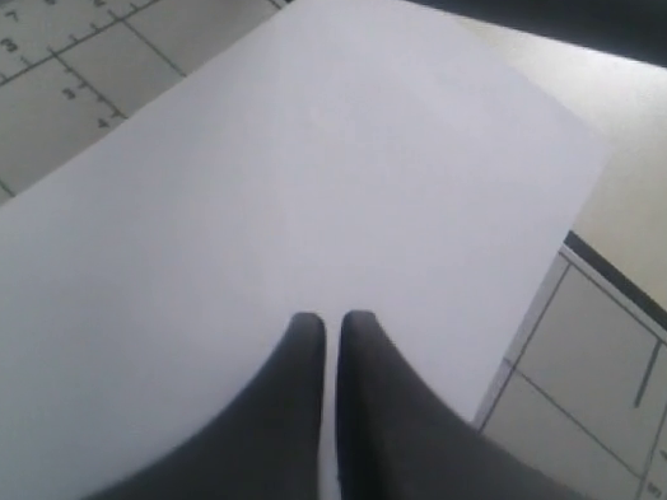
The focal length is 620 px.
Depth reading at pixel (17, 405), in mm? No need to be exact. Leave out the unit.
117
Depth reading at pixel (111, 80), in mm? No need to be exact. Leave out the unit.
155
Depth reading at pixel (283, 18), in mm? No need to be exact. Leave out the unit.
184
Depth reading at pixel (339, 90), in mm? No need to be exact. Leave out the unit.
180
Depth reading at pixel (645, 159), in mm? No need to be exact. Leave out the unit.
268
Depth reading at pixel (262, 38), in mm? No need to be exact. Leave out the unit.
178
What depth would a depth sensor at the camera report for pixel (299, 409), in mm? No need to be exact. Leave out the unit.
82
